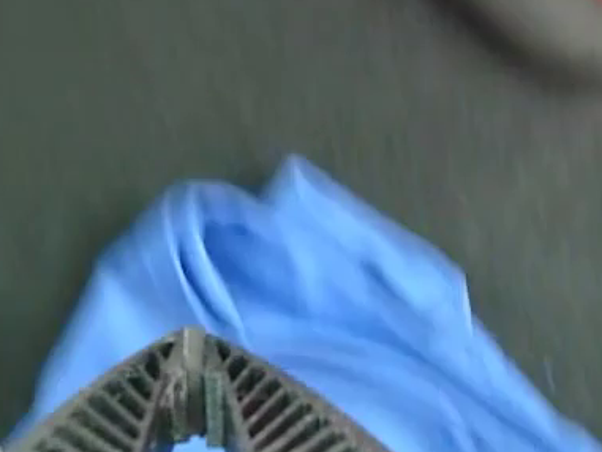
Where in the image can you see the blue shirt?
(408, 340)

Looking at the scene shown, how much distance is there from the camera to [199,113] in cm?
18.3

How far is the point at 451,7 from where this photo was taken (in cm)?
17.9

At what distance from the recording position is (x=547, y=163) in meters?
0.175

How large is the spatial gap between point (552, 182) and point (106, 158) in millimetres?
112

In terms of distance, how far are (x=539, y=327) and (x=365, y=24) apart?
86mm

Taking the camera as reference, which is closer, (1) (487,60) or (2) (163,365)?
(2) (163,365)

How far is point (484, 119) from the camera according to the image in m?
0.177

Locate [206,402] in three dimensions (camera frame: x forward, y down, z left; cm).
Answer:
(11.9, 3.0, 1.6)

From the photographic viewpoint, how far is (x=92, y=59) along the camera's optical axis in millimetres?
187

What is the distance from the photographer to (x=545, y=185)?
0.574 feet

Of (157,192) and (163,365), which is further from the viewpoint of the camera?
(157,192)

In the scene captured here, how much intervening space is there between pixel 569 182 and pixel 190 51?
0.326 ft

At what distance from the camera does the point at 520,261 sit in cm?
17.5

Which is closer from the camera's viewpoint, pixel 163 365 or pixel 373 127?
pixel 163 365

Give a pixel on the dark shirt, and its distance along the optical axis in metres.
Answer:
[534, 15], 0.177 metres

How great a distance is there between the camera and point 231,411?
0.108 m

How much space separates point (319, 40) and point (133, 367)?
10.0cm

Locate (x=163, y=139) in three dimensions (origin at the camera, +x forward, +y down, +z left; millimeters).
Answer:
(184, -22, 35)
